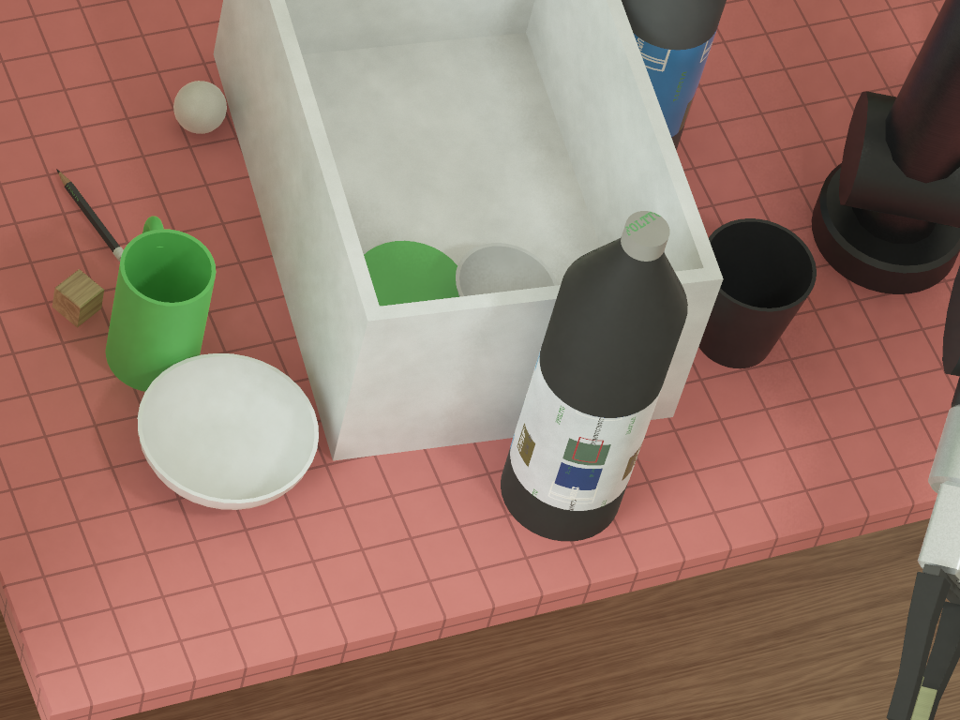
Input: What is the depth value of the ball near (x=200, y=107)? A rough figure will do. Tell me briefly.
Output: Around 3.1 m.
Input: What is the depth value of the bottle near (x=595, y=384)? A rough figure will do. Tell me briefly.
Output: Around 2.8 m.
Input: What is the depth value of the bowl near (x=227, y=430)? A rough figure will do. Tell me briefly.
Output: Around 2.9 m.
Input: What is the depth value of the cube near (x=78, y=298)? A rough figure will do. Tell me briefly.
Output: Around 3.0 m.
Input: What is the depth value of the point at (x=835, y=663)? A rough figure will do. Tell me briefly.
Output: Around 3.8 m.
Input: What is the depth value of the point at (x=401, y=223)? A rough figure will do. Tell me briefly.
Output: Around 3.1 m.
